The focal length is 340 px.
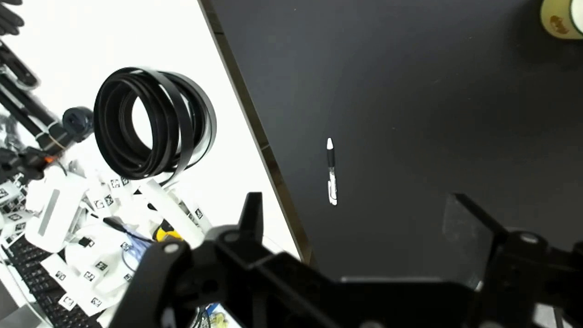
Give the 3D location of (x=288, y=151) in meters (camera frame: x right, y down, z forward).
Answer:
(-0.006, -0.024, 0.631)

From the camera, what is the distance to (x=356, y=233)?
663 mm

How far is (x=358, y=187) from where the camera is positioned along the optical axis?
2.073 feet

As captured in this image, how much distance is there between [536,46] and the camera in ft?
1.70

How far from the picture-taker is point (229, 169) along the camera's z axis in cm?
68.9

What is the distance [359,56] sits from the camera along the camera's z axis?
0.56 metres

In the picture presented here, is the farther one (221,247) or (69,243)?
(69,243)

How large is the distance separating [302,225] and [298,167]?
4.81 inches

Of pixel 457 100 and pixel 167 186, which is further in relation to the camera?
pixel 167 186

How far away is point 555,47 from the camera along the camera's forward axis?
1.687 feet

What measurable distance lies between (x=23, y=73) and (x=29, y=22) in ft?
0.32

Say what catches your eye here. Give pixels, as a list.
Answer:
- cup [555,10]

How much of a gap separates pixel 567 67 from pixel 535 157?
0.476ft

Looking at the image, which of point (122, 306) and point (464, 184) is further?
point (464, 184)

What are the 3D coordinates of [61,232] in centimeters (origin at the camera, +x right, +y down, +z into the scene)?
(-49.1, 14.6, 72.1)

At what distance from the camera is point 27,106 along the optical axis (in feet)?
2.26

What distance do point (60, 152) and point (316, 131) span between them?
21.05 inches

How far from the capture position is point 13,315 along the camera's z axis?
2.761ft
